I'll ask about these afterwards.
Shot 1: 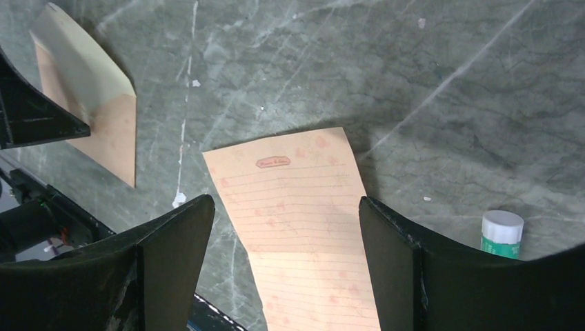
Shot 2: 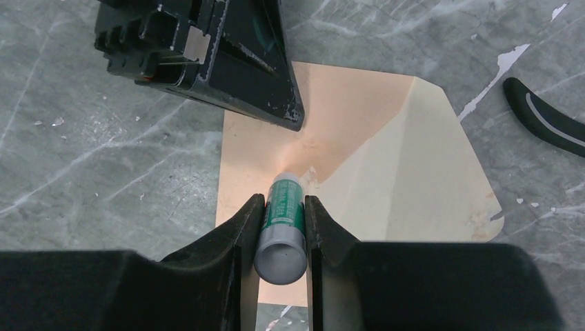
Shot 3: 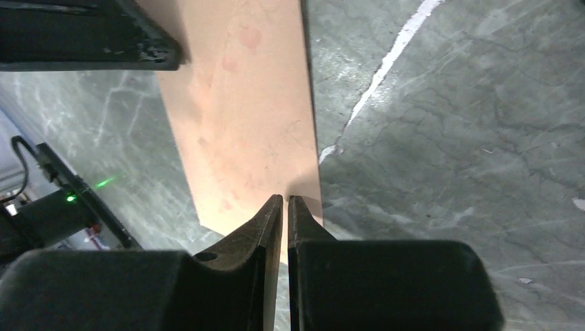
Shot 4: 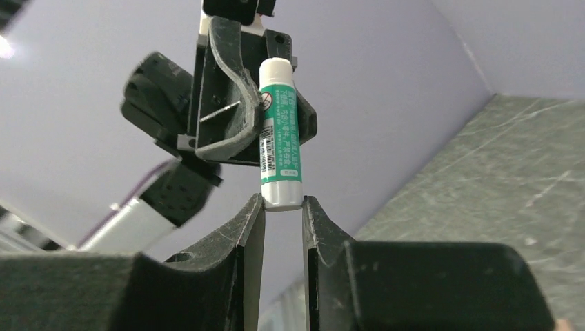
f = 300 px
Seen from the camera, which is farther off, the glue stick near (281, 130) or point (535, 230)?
point (535, 230)

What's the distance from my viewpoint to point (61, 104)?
It's about 25.6 inches away.

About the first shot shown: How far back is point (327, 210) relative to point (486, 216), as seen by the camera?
Around 2.0 inches, I think.

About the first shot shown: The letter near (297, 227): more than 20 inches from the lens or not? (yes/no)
No

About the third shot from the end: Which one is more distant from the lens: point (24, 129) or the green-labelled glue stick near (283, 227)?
Point (24, 129) is the farther one.

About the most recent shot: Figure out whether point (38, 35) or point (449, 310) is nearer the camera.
That's point (449, 310).

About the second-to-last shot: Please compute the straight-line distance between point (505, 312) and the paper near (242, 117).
That's roughly 5.5 inches.

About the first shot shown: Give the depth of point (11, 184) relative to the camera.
It's about 19.0 inches away.

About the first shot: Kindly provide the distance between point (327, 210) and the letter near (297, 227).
About 1.4 inches apart.

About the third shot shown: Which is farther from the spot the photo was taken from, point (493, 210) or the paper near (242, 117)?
The paper near (242, 117) is farther.

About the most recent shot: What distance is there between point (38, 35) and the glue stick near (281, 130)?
Estimated: 29.8 inches.

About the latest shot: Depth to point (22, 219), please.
Point (22, 219) sits about 27.9 inches away.

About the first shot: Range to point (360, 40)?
Roughly 7.2 inches.

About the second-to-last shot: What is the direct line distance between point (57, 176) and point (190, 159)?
About 13.5 inches, straight-line.

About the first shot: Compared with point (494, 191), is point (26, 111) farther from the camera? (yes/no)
Yes

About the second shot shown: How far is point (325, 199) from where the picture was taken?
Depth: 7.6 inches.

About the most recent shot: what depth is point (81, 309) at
1.2 inches from the camera.

